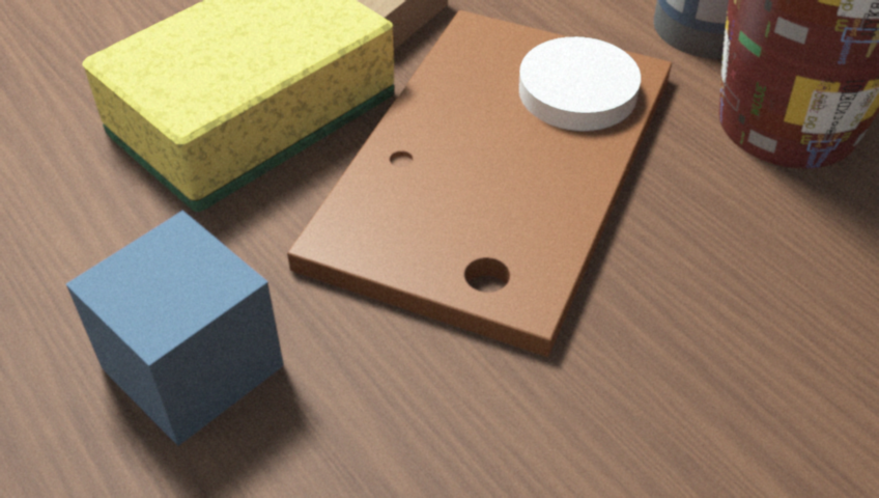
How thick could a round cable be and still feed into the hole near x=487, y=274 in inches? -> 0.7 inches
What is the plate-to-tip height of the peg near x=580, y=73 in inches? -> 0.4 inches
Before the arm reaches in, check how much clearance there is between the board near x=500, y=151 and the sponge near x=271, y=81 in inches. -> 0.3 inches
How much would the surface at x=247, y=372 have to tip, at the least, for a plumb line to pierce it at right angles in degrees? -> 90°
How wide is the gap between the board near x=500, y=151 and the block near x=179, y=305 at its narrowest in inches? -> 1.2 inches
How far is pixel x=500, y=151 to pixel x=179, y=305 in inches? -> 6.5 inches
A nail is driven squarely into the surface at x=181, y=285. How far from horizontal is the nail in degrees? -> 90°
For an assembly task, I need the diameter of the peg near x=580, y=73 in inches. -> 2.1 inches
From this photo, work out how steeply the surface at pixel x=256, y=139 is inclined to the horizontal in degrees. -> 90°
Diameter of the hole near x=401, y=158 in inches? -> 0.4 inches
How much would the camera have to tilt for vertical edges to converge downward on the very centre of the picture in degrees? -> 42°
